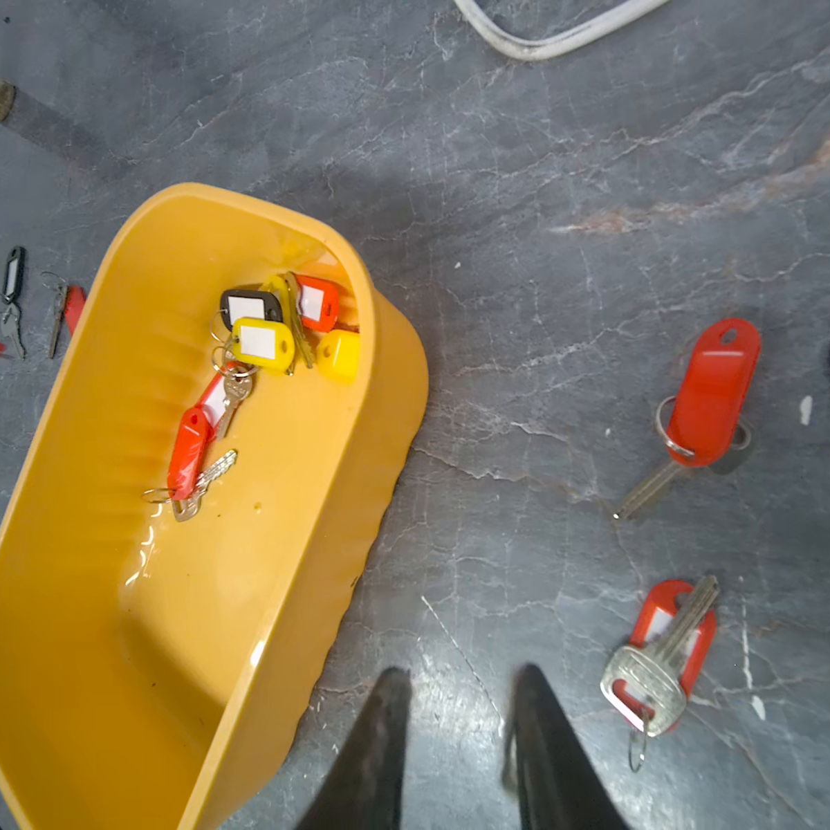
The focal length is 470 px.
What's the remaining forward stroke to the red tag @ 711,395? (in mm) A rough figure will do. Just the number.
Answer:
76
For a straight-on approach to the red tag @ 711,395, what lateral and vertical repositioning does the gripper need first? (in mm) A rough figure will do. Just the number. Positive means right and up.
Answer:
81, 24
